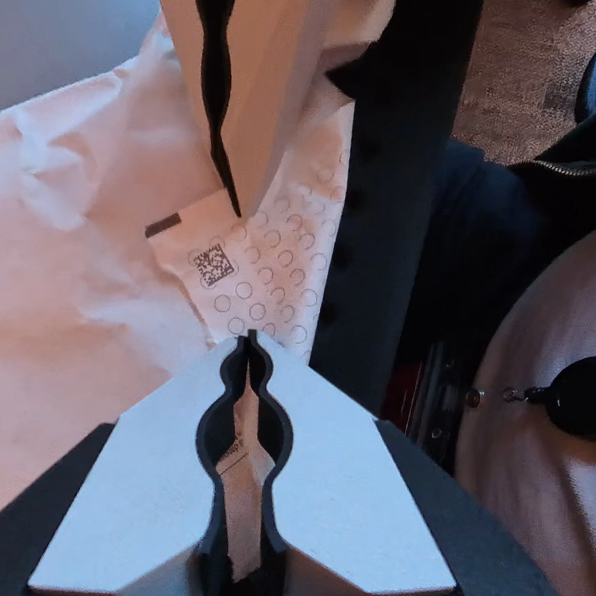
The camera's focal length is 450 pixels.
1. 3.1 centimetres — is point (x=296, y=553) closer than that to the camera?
No
